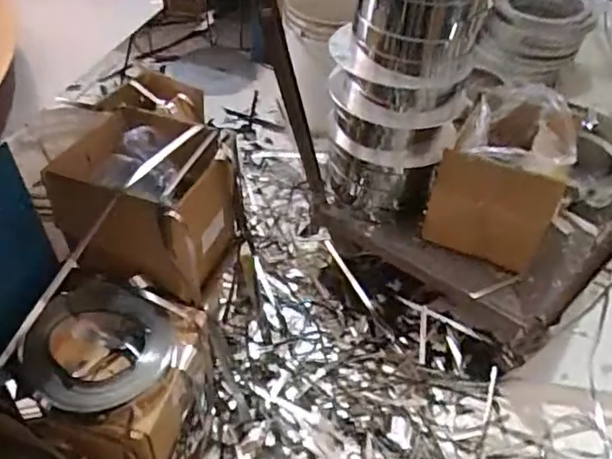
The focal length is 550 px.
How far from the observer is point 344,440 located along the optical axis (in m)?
1.128

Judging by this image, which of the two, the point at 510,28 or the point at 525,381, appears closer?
the point at 525,381

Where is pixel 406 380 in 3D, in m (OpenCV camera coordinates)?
(0.222, 0.336, 1.243)

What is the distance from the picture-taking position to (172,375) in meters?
0.898

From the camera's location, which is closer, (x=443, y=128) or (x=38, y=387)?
(x=38, y=387)

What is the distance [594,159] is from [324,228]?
817 mm

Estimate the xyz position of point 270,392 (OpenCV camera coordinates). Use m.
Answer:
(-0.077, 0.349, 1.188)

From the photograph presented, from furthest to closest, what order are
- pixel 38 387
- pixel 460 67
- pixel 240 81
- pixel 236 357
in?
1. pixel 240 81
2. pixel 236 357
3. pixel 460 67
4. pixel 38 387

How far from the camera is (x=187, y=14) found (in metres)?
2.050

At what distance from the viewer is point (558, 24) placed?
2.022 m

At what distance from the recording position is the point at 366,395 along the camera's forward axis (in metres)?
1.212

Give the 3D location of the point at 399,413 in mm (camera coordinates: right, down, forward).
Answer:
(197, 390, 1185)

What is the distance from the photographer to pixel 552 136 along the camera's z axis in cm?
124.0

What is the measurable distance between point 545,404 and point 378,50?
2.798 ft

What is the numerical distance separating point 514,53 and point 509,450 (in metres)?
1.485

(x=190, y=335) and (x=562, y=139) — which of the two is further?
(x=562, y=139)

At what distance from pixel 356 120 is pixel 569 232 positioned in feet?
2.003

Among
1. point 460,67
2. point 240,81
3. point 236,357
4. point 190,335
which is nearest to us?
point 190,335

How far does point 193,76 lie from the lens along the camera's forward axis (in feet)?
6.595

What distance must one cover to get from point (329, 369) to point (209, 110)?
100.9cm

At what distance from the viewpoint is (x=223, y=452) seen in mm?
1102

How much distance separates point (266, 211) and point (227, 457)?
2.253 ft

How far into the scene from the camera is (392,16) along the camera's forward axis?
3.437 feet
